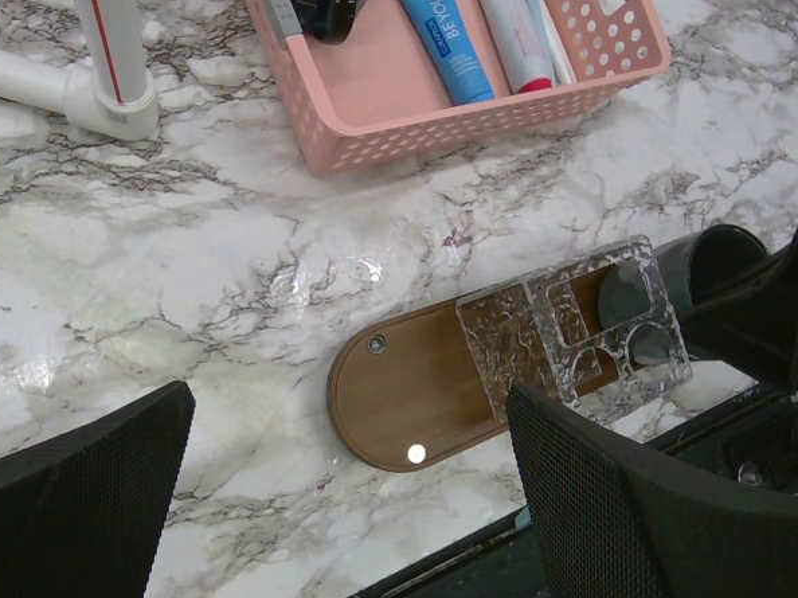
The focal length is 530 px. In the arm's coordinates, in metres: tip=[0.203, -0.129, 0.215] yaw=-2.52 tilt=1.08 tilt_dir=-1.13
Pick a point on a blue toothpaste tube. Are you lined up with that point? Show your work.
Blue toothpaste tube: at (435, 18)
Spot straight below the gripper: (255, 410)
Gap right in the image ≈ 0.120 m
Gap up in the image ≈ 0.298 m
Image right, in the arm's axes = (cos(yaw), sin(yaw)) = (cos(-2.52), sin(-2.52)) = (-0.813, -0.582)
Image up, in the arm's axes = (-sin(yaw), cos(yaw)) = (0.582, -0.813)
Move = gap right · image right + gap up · image up = 0.120 · (-0.813, -0.582) + 0.298 · (0.582, -0.813) = (0.076, -0.312) m
New position = tip + move = (0.203, -0.129) + (0.076, -0.312) = (0.279, -0.441) m
Length of the move = √(0.076² + (-0.312)²) = 0.321 m
Lined up (within 0.02 m)? 0.321 ≥ 0.02, so no
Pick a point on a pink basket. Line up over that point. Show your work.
Pink basket: at (366, 100)
Spot straight below the gripper: (255, 410)
Gap right in the image ≈ 0.071 m
Gap up in the image ≈ 0.232 m
Image right, in the arm's axes = (cos(yaw), sin(yaw)) = (cos(-2.52), sin(-2.52)) = (-0.813, -0.582)
Image up, in the arm's axes = (-sin(yaw), cos(yaw)) = (0.582, -0.813)
Move = gap right · image right + gap up · image up = 0.071 · (-0.813, -0.582) + 0.232 · (0.582, -0.813) = (0.077, -0.230) m
New position = tip + move = (0.203, -0.129) + (0.077, -0.230) = (0.280, -0.359) m
Length of the move = √(0.077² + (-0.230)²) = 0.243 m
Lined up before moving (within 0.02 m)? 0.243 ≥ 0.02, so no
